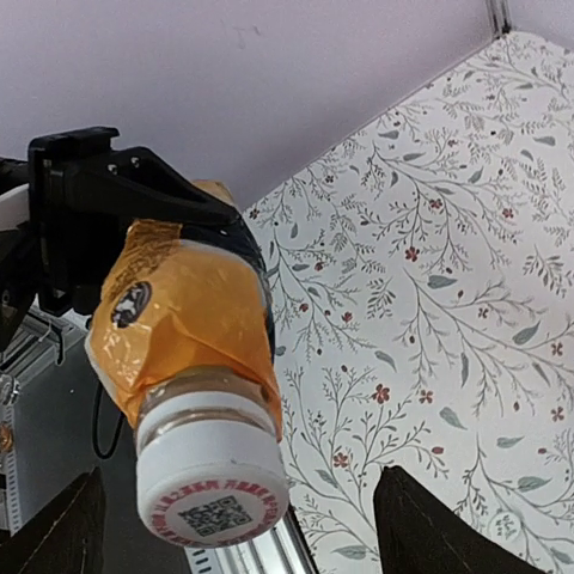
What move do the gripper fingers need, in their own frame, to reach the white cap seen at <213, 489>? [mm] Say it as you would aloud.
Left: five millimetres, up: twenty-eight millimetres and back: nineteen millimetres.

Sideways, where's the bottle seen at <178, 346> compared to the fingertips? [mm] Say it as you would aloud.
Left: thirteen millimetres.

At what distance from the camera does the bottle seen at <178, 346> appear? [mm] Say it as you would aloud.
Eighty-five millimetres.

